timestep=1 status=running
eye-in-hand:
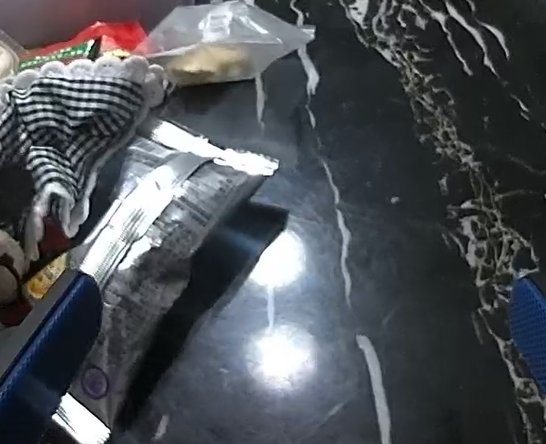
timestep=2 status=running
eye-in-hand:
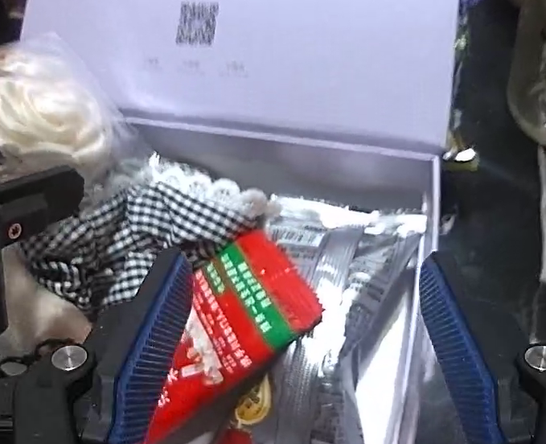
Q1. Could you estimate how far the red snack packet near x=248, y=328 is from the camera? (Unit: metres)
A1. I'd say 0.174 m.

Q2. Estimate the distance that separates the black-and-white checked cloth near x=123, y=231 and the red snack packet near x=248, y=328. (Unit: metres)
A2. That's roughly 0.065 m.

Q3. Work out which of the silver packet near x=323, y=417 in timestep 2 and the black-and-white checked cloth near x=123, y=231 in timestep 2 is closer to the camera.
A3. The silver packet, by the look of it.

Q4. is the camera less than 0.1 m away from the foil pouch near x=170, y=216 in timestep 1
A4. no

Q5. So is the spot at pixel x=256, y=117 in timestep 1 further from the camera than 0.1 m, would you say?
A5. yes

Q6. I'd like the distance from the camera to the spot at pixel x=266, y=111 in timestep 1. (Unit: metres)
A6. Approximately 0.250 m.

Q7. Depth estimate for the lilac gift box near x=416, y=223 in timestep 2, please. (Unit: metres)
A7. The lilac gift box near x=416, y=223 in timestep 2 sits about 0.198 m away.

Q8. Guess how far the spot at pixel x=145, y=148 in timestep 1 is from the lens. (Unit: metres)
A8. 0.195 m, roughly.

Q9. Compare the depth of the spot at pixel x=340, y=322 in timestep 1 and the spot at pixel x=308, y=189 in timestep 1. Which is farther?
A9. The spot at pixel x=308, y=189 in timestep 1 sits farther back.

